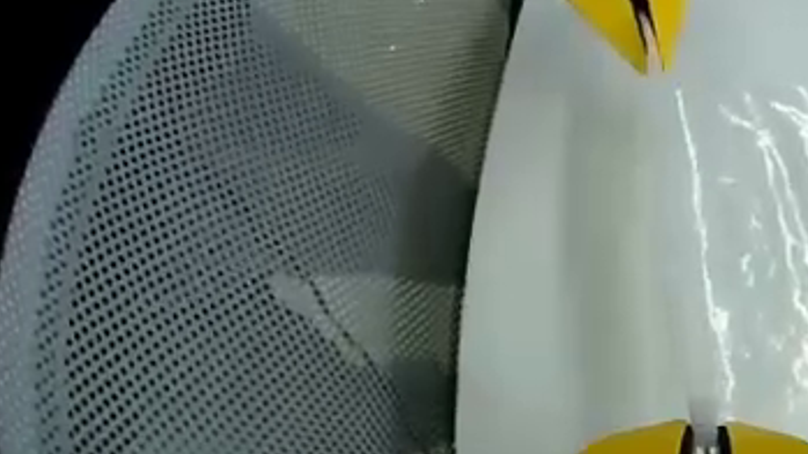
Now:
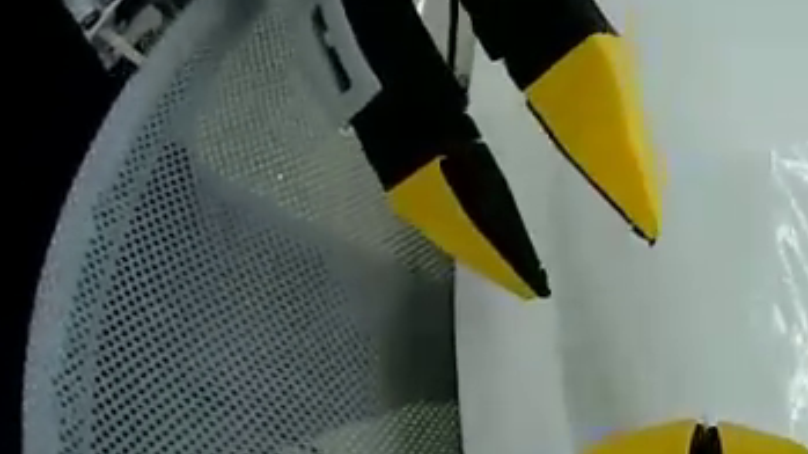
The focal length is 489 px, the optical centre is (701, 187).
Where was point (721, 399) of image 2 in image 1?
[689, 294]
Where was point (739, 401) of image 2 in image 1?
[705, 300]
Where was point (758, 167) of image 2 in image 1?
[768, 101]
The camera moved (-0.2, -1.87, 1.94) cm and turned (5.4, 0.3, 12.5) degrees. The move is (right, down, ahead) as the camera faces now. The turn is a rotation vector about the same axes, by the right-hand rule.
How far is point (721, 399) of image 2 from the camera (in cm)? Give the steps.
Same point in image 1: (689, 294)
Lens distortion: too large to triangulate
Depth by eye ≈ 17.7 cm
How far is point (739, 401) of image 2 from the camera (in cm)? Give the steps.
Same point in image 1: (705, 300)
Lens distortion: too large to triangulate
Depth by eye ≈ 17.7 cm
